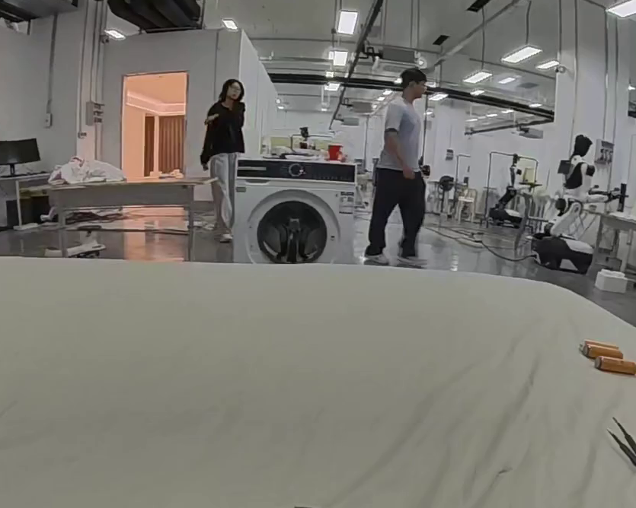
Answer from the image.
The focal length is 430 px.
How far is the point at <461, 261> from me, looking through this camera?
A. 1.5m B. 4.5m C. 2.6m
B. 4.5m

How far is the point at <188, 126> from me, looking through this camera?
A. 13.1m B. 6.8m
B. 6.8m

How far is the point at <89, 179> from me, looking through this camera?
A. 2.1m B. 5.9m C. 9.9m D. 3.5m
A. 2.1m

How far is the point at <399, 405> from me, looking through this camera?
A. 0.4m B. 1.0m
A. 0.4m

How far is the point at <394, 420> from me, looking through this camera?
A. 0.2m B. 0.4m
B. 0.4m

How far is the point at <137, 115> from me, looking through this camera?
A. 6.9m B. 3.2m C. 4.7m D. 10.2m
A. 6.9m

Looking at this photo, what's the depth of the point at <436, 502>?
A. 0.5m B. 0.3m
B. 0.3m

